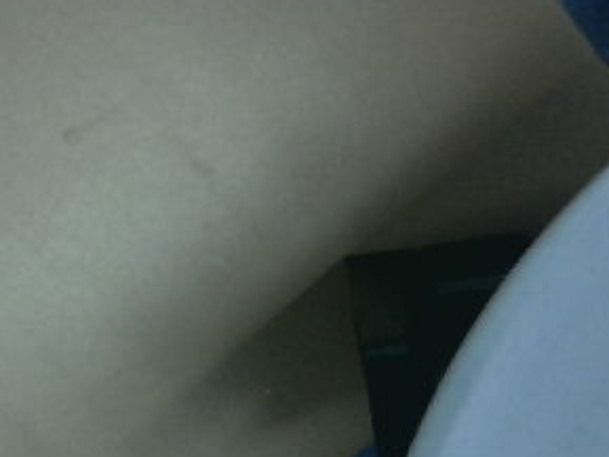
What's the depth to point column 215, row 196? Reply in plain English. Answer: The depth of point column 215, row 196 is 0.226 metres.
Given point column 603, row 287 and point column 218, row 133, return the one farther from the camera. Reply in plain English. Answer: Of point column 603, row 287 and point column 218, row 133, the more remote from the camera is point column 218, row 133.
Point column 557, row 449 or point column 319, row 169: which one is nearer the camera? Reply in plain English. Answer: Comparing how far point column 557, row 449 and point column 319, row 169 are from the camera, the nearer is point column 557, row 449.
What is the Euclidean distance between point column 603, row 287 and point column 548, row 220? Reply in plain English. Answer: Straight-line distance, point column 603, row 287 to point column 548, row 220: 0.054 metres.
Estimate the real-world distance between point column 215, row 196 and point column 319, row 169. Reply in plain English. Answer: In the real scene, point column 215, row 196 and point column 319, row 169 are separated by 0.025 metres, point to point.
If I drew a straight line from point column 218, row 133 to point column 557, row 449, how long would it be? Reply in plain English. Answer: Between point column 218, row 133 and point column 557, row 449, the distance is 0.100 metres.
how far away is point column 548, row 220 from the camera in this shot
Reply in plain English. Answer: Along the camera's viewing axis, point column 548, row 220 is 0.227 metres out.
